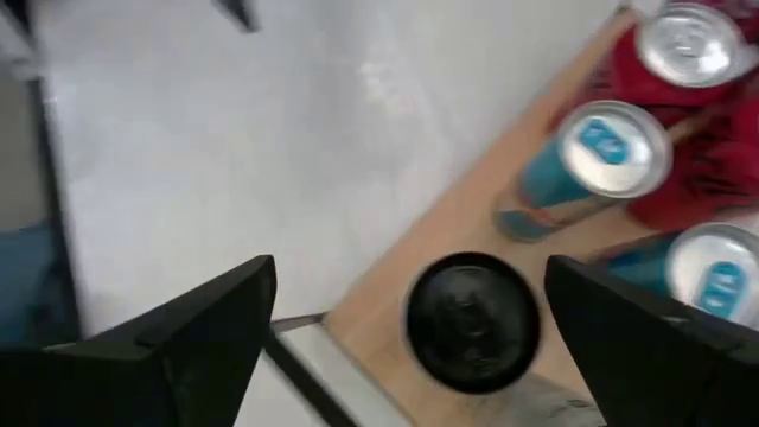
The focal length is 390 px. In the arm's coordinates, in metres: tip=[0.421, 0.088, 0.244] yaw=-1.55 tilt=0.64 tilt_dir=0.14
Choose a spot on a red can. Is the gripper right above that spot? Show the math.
Red can: pixel (709, 187)
Going straight down, the gripper lands at: (412, 308)
Error right in the picture ≈ 0.180 m
Error up in the picture ≈ 0.067 m
Picture right, in the arm's axes = (cos(yaw), sin(yaw)) = (cos(-1.55), sin(-1.55)) = (0.021, -1.000)
Picture up, in the arm's axes = (-sin(yaw), cos(yaw)) = (1.000, 0.021)
Move = error right × picture right + error up × picture up = 0.180 × (0.021, -1.000) + 0.067 × (1.000, 0.021) = (0.071, -0.179) m
Target = tip + move = (0.421, 0.088) + (0.071, -0.179) = (0.492, -0.091) m
Distance to move = √(0.071² + (-0.179)²) = 0.193 m
Lined up (within 0.02 m)? 0.193 ≥ 0.02, so no
